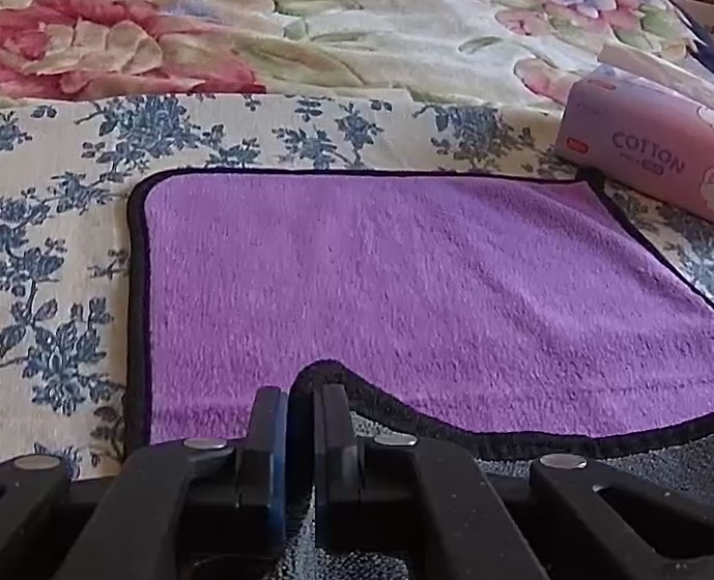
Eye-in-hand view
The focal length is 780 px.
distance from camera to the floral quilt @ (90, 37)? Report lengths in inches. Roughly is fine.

Depth: 24 inches.

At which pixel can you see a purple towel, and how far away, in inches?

(424, 295), 14 inches

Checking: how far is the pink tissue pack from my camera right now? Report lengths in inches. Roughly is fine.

Estimated at 18 inches.

